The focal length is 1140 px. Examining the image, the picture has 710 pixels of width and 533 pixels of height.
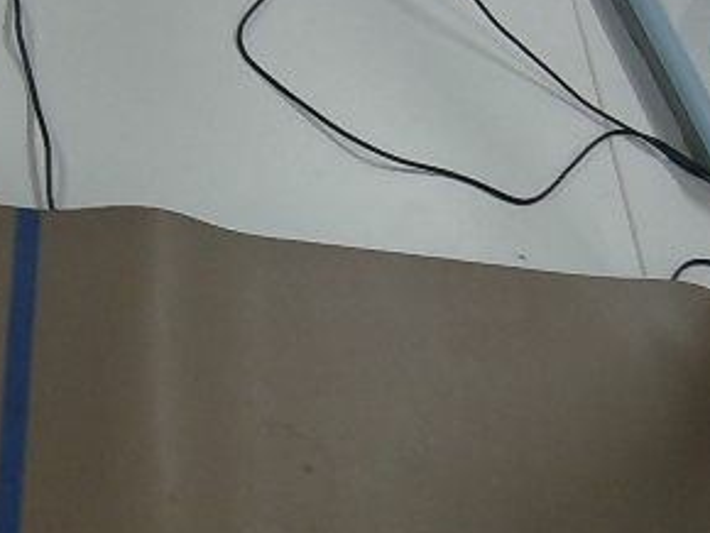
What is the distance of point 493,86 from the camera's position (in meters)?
0.803

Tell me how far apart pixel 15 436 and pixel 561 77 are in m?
0.531

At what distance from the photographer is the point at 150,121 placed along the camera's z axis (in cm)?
67.8

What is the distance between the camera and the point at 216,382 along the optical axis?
47.5cm

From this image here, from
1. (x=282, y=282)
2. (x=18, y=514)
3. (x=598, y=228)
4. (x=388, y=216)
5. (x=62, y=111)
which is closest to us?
(x=18, y=514)

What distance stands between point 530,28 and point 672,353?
352 millimetres

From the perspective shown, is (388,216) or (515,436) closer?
(515,436)

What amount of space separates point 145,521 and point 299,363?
0.102 meters

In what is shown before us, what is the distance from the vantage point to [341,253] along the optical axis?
53.6 cm

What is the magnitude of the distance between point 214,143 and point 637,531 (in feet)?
1.105

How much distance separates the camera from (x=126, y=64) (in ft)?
2.276

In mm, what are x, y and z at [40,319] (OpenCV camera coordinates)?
(-129, 22, 462)

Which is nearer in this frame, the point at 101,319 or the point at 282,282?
the point at 101,319

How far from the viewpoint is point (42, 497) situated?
42.2cm

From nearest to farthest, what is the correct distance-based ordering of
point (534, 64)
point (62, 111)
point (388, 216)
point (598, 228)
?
point (62, 111)
point (388, 216)
point (598, 228)
point (534, 64)

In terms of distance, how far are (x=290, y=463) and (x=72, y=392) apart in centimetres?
9.4

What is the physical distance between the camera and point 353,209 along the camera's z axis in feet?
2.305

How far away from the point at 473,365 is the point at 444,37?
0.350 metres

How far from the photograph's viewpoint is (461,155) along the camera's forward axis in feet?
2.488

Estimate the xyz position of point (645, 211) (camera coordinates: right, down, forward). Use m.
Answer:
(0.199, -0.037, 0.791)

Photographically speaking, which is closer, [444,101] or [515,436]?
[515,436]

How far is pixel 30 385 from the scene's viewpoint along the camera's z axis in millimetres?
445

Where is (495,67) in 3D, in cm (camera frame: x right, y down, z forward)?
(9.9, -14.0, 81.5)
